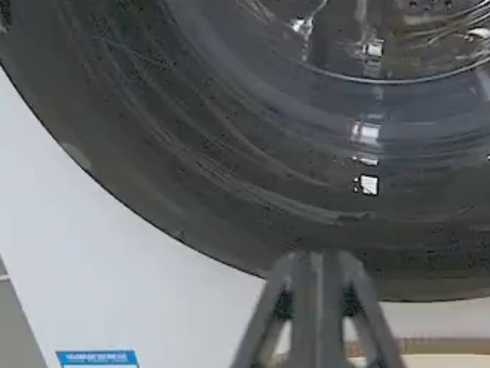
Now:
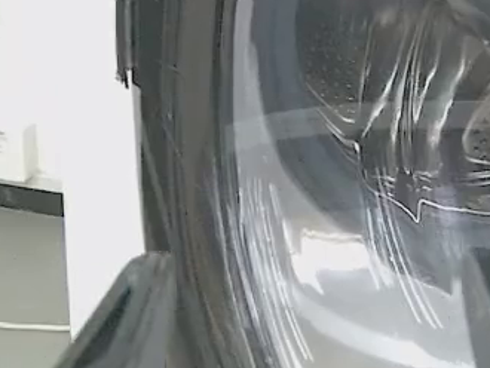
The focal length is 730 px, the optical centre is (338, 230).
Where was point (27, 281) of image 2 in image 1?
out of view
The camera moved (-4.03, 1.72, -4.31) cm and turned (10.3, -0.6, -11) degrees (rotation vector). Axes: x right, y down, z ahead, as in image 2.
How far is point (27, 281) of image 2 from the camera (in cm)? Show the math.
In image 1: out of view, so can't triangulate
Depth by eye ~ 103.2 cm
